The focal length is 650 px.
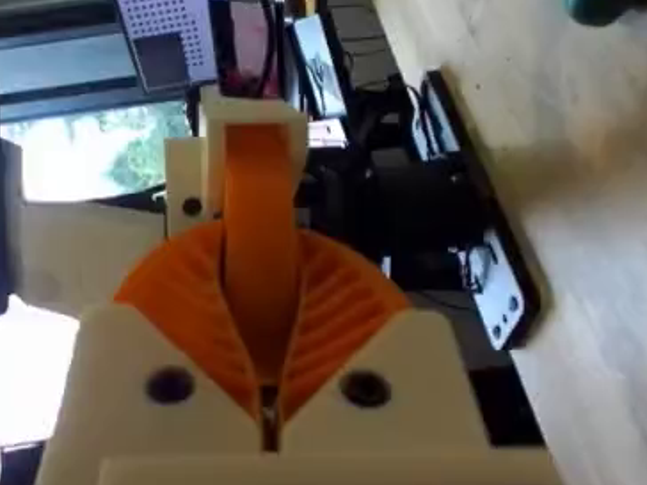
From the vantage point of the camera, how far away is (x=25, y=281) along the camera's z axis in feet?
1.095

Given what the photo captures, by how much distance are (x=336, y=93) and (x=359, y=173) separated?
1.538 ft

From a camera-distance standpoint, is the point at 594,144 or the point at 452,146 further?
the point at 452,146

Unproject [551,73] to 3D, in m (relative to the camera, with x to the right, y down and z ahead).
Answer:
(0.118, -0.088, 0.349)

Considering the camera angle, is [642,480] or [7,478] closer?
[642,480]

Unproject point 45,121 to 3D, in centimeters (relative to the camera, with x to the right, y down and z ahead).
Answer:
(-200.2, -86.9, 445.6)

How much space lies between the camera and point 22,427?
9.412ft

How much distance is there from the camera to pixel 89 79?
14.829ft

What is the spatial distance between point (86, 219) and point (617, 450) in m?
0.291

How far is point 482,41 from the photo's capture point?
0.427 m

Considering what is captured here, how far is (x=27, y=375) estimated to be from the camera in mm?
2990

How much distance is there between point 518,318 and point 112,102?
14.804 ft

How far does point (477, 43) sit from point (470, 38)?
1.1 cm

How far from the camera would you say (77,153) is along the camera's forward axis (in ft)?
14.311

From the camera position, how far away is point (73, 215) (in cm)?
32.8

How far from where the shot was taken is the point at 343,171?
0.418 m

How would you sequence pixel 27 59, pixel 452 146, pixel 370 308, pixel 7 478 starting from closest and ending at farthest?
1. pixel 370 308
2. pixel 452 146
3. pixel 7 478
4. pixel 27 59

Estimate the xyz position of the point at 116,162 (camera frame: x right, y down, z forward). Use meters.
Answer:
(-1.432, -0.552, 4.350)

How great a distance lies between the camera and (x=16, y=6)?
4483 mm

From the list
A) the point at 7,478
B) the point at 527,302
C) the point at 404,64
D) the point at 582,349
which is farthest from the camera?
the point at 7,478

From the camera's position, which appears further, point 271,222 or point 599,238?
point 599,238

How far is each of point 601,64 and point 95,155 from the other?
443.7cm

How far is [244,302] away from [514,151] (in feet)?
0.988
